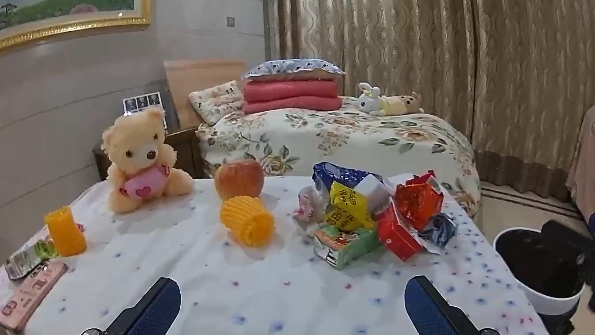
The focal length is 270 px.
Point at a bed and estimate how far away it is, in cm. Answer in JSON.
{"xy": [339, 137], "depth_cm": 112.6}
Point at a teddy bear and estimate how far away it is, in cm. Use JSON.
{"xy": [141, 162], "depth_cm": 45.9}
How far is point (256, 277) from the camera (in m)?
0.315
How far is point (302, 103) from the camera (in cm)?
149.7
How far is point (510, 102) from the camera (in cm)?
142.6
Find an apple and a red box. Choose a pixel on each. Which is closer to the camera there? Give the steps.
Apple: at (239, 177), depth ≈ 47.1 cm
Red box: at (396, 237), depth ≈ 29.9 cm
Compare the depths: 29.9 < 47.1
Closer: red box
